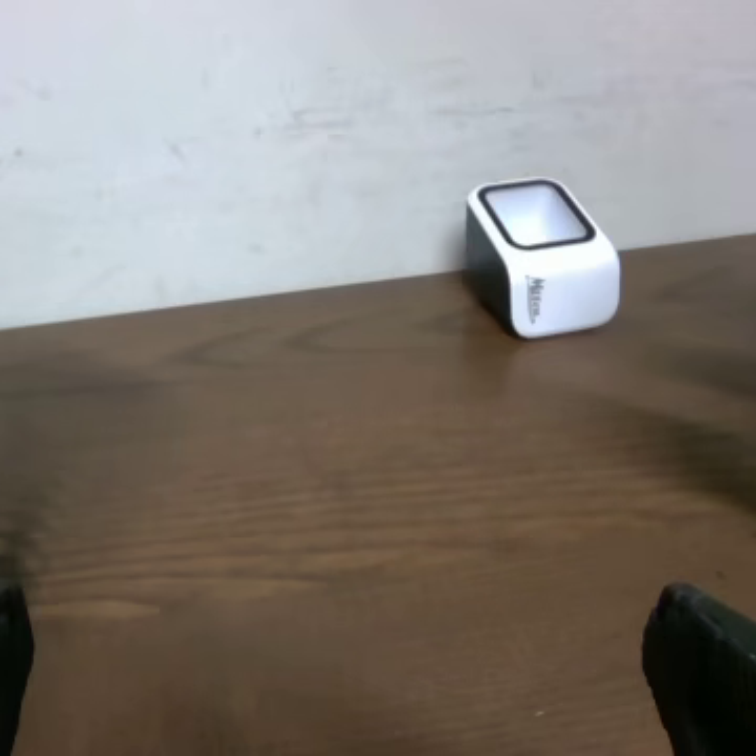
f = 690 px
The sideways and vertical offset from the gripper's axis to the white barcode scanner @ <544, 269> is 15 centimeters to the right and 7 centimeters down.
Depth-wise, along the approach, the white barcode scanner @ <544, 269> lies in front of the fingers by 40 centimeters.
